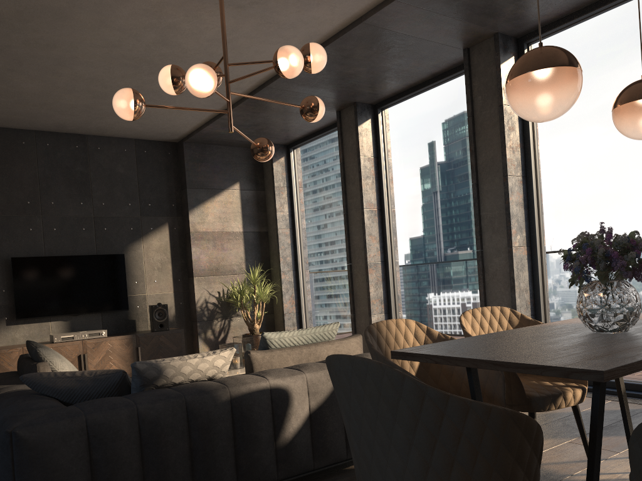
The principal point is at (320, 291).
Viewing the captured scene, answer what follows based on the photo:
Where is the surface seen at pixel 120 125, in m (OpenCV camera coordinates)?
(-2.40, -1.98, 6.61)

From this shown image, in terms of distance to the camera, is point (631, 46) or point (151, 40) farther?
point (151, 40)

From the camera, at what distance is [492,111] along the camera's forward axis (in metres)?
4.78

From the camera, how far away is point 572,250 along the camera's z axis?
6.79 ft

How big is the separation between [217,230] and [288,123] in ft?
5.85

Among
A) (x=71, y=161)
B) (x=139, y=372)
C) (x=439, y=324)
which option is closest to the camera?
(x=139, y=372)

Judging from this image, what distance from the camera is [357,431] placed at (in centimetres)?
151

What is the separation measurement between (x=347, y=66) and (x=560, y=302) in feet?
9.38

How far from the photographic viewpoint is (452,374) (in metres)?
2.53

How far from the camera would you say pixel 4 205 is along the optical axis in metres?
6.34

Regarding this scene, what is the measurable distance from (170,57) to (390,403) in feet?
14.4

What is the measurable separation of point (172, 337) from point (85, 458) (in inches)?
189

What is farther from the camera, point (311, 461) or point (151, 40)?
point (151, 40)

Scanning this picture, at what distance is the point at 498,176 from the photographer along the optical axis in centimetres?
477

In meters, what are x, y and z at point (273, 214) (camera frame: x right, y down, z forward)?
(-0.69, -1.10, 7.93)

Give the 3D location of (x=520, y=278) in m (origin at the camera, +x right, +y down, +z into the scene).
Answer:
(1.71, -0.11, 4.73)

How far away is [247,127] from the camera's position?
6903 mm

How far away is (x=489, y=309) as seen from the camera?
2927mm

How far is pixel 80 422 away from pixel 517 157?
159 inches

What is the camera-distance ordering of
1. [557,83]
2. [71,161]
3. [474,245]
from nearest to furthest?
[557,83] → [474,245] → [71,161]

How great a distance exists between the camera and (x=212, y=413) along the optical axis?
2.48m

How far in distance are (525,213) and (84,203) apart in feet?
16.9

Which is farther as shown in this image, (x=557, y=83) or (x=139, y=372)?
(x=139, y=372)
